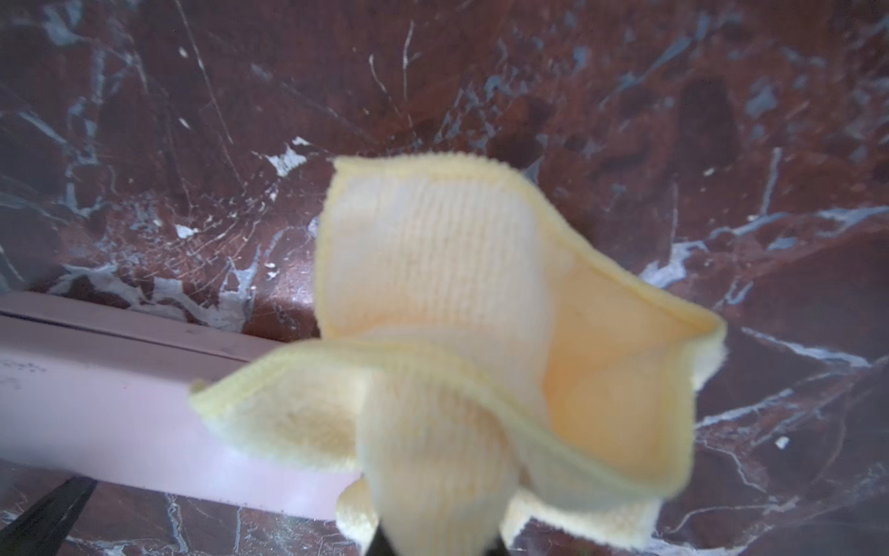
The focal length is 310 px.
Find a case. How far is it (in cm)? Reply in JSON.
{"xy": [121, 405], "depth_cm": 11.7}
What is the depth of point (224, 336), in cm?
13.3
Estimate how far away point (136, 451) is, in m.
0.13
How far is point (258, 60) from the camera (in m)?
0.09
